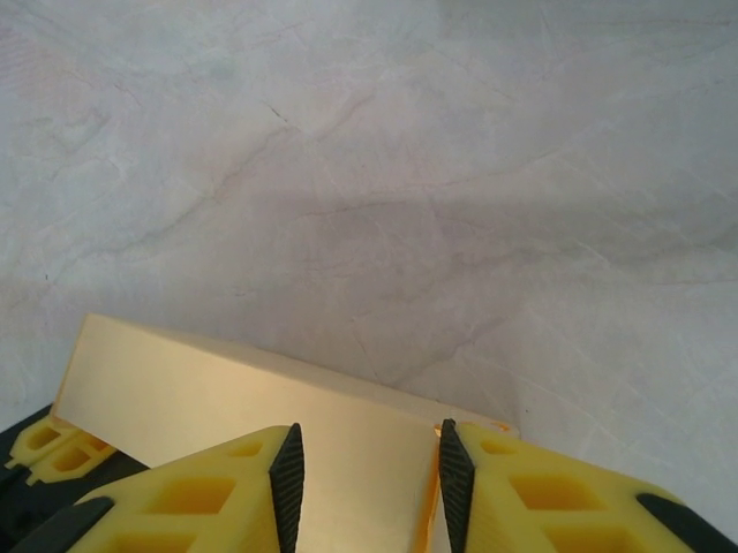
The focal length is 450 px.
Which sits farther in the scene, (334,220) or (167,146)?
(167,146)

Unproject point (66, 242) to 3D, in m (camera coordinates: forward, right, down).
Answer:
(0.382, -0.253, -0.030)

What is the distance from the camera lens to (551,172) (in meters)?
0.195

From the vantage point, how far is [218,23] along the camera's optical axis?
32.4 cm

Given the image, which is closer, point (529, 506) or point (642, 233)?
point (529, 506)

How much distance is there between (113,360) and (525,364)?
0.162m

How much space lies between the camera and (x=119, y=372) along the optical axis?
164 mm

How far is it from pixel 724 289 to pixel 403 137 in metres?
0.152

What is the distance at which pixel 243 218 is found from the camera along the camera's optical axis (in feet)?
0.926

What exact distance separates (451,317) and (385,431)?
10.1 cm

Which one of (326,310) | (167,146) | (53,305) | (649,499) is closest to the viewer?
(649,499)

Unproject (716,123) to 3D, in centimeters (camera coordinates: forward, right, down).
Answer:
(16.8, 13.2, -5.8)

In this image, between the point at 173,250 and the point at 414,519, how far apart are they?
26.0cm

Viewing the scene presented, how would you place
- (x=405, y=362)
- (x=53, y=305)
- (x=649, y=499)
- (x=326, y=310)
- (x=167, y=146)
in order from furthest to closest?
(x=53, y=305), (x=167, y=146), (x=326, y=310), (x=405, y=362), (x=649, y=499)

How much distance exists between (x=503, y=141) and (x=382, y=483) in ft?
0.526

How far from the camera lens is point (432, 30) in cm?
23.5

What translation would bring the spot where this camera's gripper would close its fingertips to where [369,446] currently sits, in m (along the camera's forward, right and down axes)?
(0.022, 0.000, 0.008)

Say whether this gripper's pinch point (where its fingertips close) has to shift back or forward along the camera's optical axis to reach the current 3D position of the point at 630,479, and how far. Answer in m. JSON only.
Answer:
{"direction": "back", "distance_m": 0.027}

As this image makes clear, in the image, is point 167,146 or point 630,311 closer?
point 630,311

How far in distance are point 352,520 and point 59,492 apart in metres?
0.112

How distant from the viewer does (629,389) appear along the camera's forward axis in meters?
0.170

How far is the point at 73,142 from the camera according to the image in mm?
401

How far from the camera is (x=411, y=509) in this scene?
4.27 inches

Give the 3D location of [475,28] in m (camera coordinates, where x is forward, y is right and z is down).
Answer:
(0.223, 0.056, -0.124)

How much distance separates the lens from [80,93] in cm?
40.9

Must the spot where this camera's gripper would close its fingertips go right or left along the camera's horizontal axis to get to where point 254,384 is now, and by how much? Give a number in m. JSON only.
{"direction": "left", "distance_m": 0.034}

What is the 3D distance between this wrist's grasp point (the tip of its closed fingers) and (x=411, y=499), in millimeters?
27
